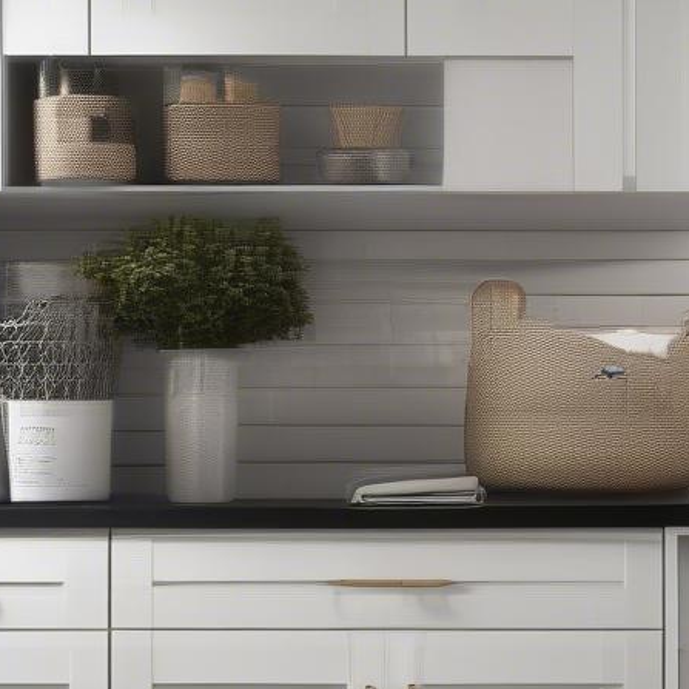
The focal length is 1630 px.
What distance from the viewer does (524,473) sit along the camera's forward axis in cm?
273

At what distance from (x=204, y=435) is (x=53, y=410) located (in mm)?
253

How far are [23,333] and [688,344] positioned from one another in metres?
1.12

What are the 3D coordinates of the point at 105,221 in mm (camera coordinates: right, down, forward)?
(-442, -226, 3073)

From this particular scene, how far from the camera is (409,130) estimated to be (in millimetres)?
2766

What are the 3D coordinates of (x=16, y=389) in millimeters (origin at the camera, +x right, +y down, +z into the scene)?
(-554, 77, 2781)

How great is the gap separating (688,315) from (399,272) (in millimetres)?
598

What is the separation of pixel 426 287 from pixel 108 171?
27.0 inches

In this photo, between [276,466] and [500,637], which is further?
[276,466]

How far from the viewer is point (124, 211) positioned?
294 centimetres

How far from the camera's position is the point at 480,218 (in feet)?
9.85

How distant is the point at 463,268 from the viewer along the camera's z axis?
10.3ft

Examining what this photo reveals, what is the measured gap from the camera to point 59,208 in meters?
2.94

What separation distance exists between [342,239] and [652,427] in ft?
2.46

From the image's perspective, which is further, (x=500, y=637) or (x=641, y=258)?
(x=641, y=258)

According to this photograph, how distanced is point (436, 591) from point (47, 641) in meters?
0.61

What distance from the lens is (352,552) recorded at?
251 cm

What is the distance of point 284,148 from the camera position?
2784 millimetres

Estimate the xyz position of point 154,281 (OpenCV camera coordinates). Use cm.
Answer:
(-31, -10, 270)

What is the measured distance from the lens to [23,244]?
3.16m
